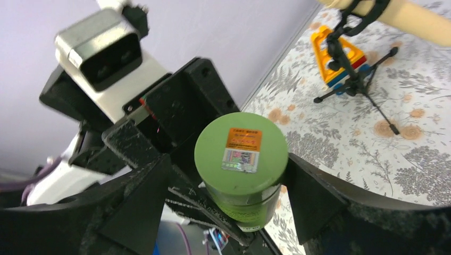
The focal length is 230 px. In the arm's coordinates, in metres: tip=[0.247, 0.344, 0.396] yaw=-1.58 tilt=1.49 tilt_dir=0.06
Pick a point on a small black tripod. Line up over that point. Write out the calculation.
Small black tripod: at (354, 87)
Spot straight below the gripper: (385, 233)
Error right in the image ≈ 0.049 m, ignoring height (the point only appears left of the landing spot because of the viewpoint)
Error up in the image ≈ 0.261 m
Image right, in the arm's axes = (cos(yaw), sin(yaw)) = (cos(-1.58), sin(-1.58)) = (-0.009, -1.000)
Image up, in the arm's axes = (-sin(yaw), cos(yaw)) = (1.000, -0.009)
Move = error right × image right + error up × image up = 0.049 × (-0.009, -1.000) + 0.261 × (1.000, -0.009) = (0.261, -0.051) m
Goal = tip + move = (0.247, 0.344) + (0.261, -0.051) = (0.508, 0.293) m
Distance to move = √(0.261² + (-0.051)²) = 0.266 m
Already lined up (within 0.02 m)? 0.266 ≥ 0.02, so no
